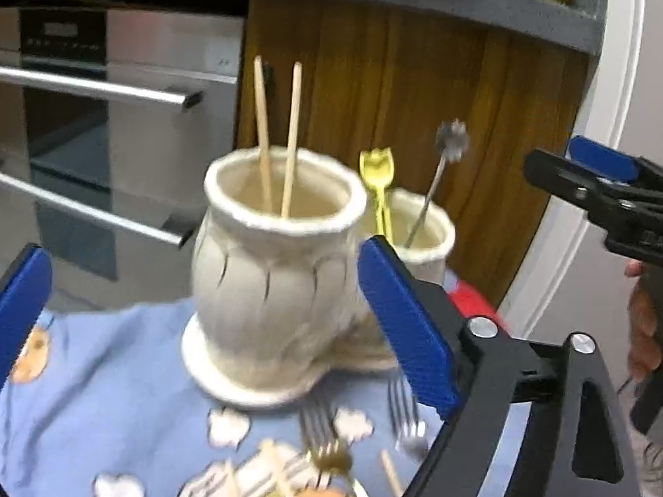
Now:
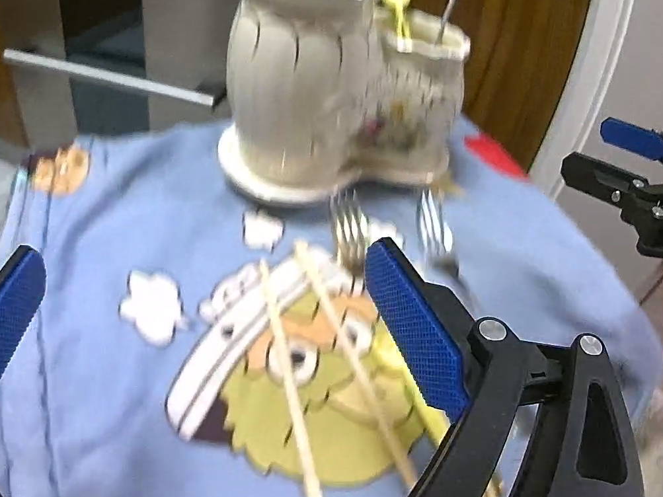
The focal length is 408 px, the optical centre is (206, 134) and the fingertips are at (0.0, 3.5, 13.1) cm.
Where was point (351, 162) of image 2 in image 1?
[322, 357]
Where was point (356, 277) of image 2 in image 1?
[323, 472]
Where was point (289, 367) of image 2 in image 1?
out of view
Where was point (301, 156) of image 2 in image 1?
[270, 367]
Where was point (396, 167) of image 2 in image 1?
[369, 356]
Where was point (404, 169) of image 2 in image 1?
[378, 357]
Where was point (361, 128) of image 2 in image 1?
[333, 338]
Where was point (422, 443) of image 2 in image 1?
out of view
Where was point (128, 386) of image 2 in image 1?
out of view
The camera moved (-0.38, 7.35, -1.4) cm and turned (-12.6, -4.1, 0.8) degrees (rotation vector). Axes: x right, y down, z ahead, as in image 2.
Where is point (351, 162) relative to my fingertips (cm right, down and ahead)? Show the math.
In image 1: (322, 357)
Lens distortion: too large to triangulate
Depth ≈ 26.8 cm
Right of the camera ≈ 10.0 cm
Down from the camera ≈ 1.9 cm
From the fingertips = (right, down, depth) − fingertips = (10.0, 1.9, 26.8) − (0.0, 3.5, 13.1) = (10.0, -1.6, 13.7) cm
Between the fingers? no
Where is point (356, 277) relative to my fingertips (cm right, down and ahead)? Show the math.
In image 1: (323, 472)
Lens distortion: too large to triangulate
Depth ≈ 22.4 cm
Right of the camera ≈ 9.0 cm
Down from the camera ≈ 8.6 cm
From the fingertips = (right, down, depth) − fingertips = (9.0, 8.6, 22.4) − (0.0, 3.5, 13.1) = (9.0, 5.1, 9.3) cm
Between the fingers? no
